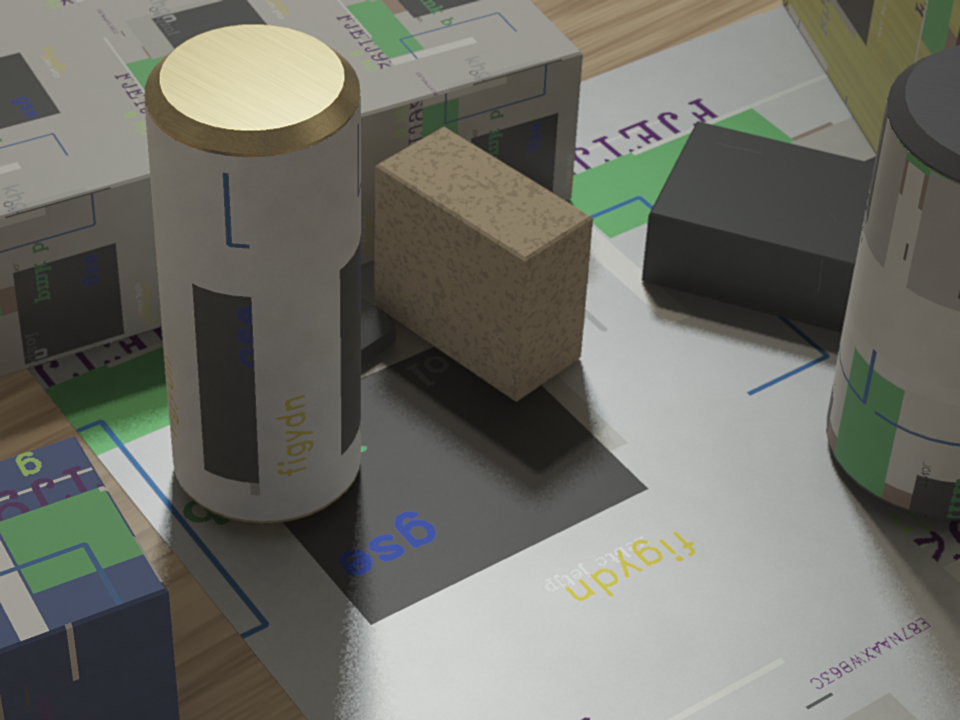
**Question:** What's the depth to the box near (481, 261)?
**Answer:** 64.1 cm

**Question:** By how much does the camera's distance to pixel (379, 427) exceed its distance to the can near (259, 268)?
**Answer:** 9.6 cm

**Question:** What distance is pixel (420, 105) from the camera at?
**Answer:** 67.8 cm

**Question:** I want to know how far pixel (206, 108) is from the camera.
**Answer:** 53.9 cm

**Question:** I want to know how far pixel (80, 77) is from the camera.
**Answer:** 67.8 cm

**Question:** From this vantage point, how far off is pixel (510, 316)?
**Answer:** 64.4 cm

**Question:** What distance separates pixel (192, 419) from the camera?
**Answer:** 60.0 cm

